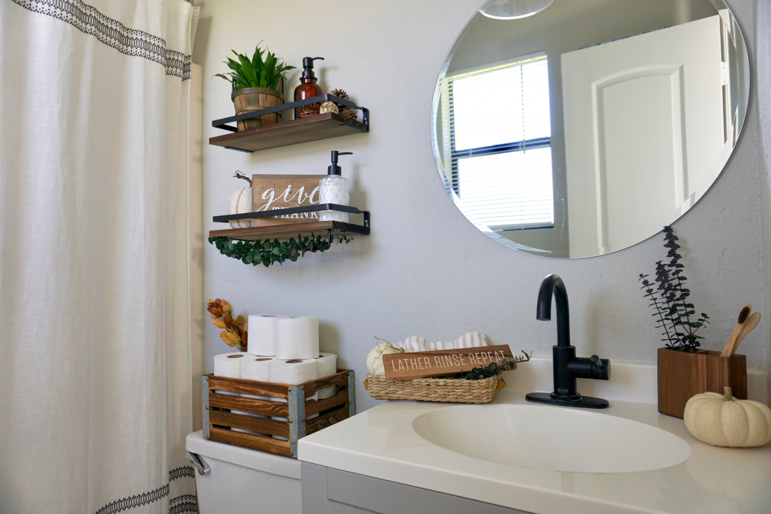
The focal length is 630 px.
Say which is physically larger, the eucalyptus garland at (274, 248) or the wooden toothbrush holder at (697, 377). The eucalyptus garland.
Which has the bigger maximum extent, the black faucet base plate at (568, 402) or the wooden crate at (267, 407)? The wooden crate.
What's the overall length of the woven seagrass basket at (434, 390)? 0.27 meters.
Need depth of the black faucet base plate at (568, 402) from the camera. 1.19 meters.
